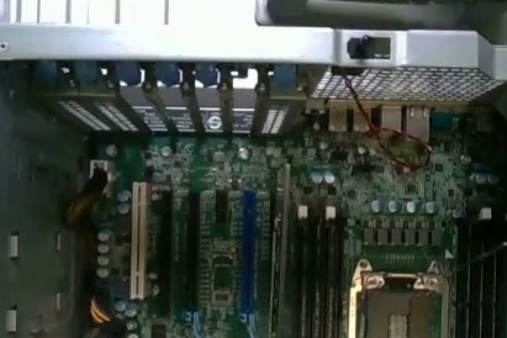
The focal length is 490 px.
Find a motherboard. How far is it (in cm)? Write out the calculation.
Location: (315, 270)
Edges: (106, 288), (500, 294)
Span in the image = √((500 - 106)² + (294 - 288)²) = 394 px
Actual span ≈ 30.2 cm
Depth = focal length × actual span / span in the image = 490 × 30.2 / 394 = 37.6 cm
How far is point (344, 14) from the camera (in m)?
0.386
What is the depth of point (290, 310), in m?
0.371
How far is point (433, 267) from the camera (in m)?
0.373
